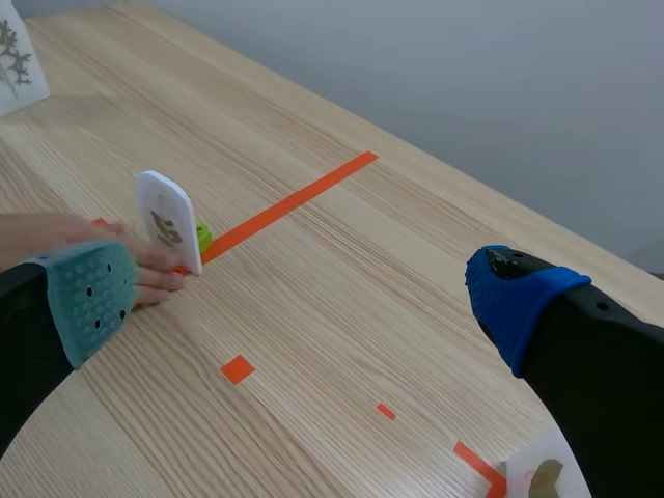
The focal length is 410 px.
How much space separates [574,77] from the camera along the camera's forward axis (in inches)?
36.37

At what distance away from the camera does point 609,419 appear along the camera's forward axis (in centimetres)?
6.9

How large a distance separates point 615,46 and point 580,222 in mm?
571

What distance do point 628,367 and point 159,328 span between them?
1.114ft

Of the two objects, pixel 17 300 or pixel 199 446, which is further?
pixel 199 446

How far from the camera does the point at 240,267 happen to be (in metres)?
0.391

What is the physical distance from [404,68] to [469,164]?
34.1cm

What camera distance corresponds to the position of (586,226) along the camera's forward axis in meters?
1.292

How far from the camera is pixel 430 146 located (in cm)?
108.7

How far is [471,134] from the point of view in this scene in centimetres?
105.0

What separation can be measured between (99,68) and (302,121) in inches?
13.07

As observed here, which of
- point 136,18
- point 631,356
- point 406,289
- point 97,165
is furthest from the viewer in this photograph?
point 136,18

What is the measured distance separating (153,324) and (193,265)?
6.1 cm

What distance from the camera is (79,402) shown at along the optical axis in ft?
0.950

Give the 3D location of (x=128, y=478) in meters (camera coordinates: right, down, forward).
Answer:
(-0.137, 0.152, 0.262)

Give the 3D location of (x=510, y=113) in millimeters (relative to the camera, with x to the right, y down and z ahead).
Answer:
(428, -331, 1001)

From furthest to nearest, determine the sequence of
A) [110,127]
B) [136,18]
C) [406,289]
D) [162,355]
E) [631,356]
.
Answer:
[136,18]
[110,127]
[406,289]
[162,355]
[631,356]

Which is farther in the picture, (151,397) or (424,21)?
(424,21)

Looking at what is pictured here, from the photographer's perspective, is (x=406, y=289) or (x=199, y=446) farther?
(x=406, y=289)

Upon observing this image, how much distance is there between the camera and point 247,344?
1.106 feet

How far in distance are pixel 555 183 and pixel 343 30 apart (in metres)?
0.736

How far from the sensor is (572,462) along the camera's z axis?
0.754 ft

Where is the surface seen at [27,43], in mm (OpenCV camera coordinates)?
(-380, -249, 489)
